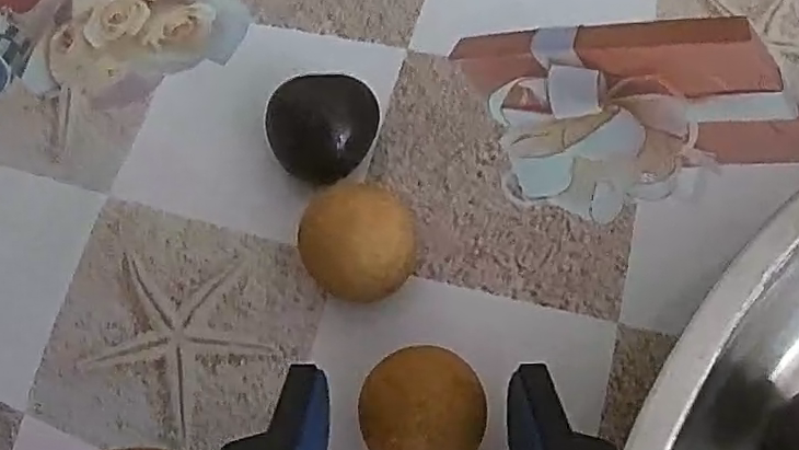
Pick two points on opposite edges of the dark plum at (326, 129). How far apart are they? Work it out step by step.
True size: about 2.7 cm
Edges: (265, 132), (379, 127)
Apparent size = sqrt((379 - 265)^2 + (132 - 127)^2) = 114 px
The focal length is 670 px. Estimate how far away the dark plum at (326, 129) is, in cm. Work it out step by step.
Depth = focal length * true size / apparent size = 670 * 2.7 / 114 = 15.9 cm
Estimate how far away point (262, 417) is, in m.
0.14
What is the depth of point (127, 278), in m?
0.16
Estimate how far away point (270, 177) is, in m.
0.17
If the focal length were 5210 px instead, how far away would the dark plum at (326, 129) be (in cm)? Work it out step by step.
Depth = focal length * true size / apparent size = 5210 * 2.7 / 114 = 123.4 cm
